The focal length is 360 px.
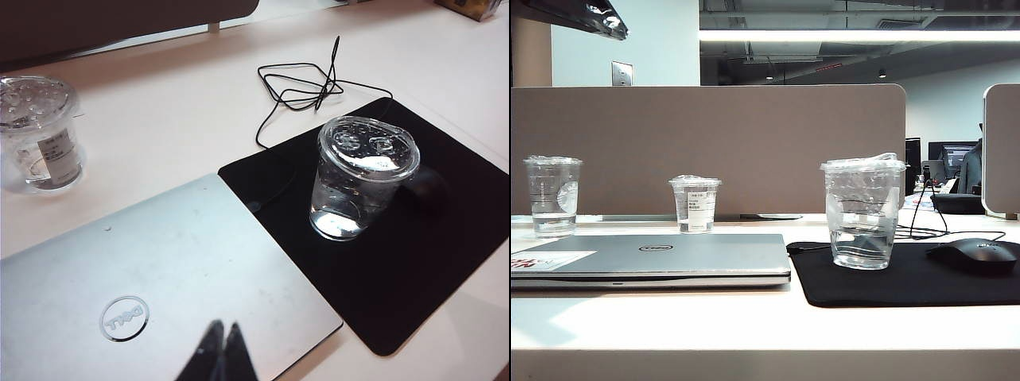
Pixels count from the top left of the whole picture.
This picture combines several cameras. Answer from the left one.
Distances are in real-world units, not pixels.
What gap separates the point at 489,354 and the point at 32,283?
43.5 cm

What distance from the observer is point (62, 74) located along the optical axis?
1.898 feet

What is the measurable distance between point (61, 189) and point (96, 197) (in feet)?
0.13

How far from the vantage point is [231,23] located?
770 mm

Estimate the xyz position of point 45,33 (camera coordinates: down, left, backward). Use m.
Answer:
(-0.242, 0.329, -0.553)

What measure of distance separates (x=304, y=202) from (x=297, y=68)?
335mm

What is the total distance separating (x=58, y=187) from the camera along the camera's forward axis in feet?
1.37

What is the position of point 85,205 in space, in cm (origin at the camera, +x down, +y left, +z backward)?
(1.6, 20.1, -41.5)

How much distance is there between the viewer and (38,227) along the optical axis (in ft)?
1.28

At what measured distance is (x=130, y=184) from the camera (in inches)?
17.44

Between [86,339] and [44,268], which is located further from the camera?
[44,268]

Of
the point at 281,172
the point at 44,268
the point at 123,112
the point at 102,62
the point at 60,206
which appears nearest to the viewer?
the point at 44,268

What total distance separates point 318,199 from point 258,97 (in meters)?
0.28

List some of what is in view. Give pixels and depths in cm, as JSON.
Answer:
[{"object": "cup", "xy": [362, 179], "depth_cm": 32.5}]

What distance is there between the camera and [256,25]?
2.552ft

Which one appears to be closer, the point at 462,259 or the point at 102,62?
the point at 462,259

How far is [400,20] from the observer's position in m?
0.89

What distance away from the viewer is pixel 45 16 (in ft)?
1.75
